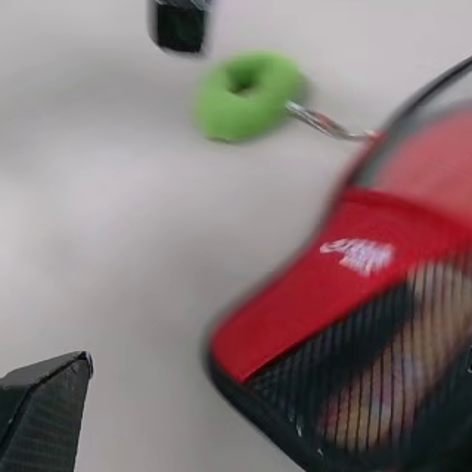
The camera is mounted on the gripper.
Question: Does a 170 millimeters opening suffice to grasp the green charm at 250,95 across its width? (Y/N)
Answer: Y.

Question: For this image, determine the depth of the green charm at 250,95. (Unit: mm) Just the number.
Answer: 353

